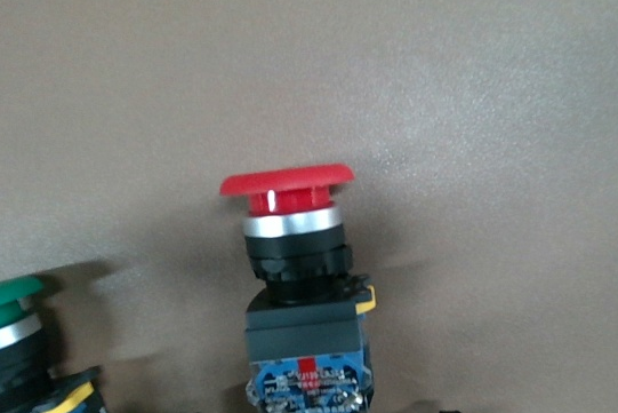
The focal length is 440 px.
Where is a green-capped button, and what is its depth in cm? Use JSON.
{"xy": [2, 311], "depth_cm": 13.6}
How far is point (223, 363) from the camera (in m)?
0.159
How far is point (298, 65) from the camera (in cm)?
14.2
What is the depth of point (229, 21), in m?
0.140
